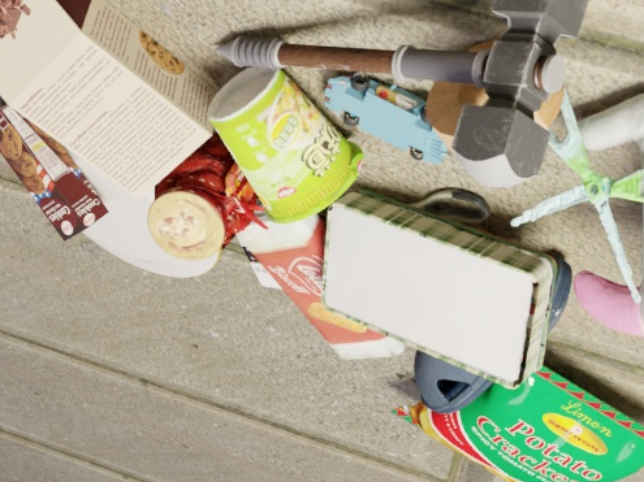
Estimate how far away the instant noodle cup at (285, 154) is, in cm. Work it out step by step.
Edge pixels: (222, 85), (336, 201)
Physical size ≈ 13.3 cm
Apparent size = √((336 − 222)² + (201 − 85)²) = 163 px
Focal length ≈ 1190 px
Depth = focal length × physical size / apparent size = 1190 × 13.3 / 163 = 97.1 cm
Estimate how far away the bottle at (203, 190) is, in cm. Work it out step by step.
Edge pixels: (157, 244), (240, 169)
Physical size ≈ 9.9 cm
Apparent size = √((240 − 157)² + (244 − 169)²) = 112 px
Depth = focal length × physical size / apparent size = 1190 × 9.9 / 112 = 105.2 cm
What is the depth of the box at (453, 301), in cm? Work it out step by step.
Edge pixels: (324, 247), (550, 329)
Physical size ≈ 20.7 cm
Apparent size = √((550 − 324)² + (329 − 247)²) = 240 px
Depth = focal length × physical size / apparent size = 1190 × 20.7 / 240 = 102.6 cm
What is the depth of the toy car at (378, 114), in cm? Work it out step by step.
Edge pixels: (323, 90), (448, 150)
Physical size ≈ 11.0 cm
Apparent size = √((448 − 323)² + (150 − 90)²) = 139 px
Depth = focal length × physical size / apparent size = 1190 × 11.0 / 139 = 94.2 cm
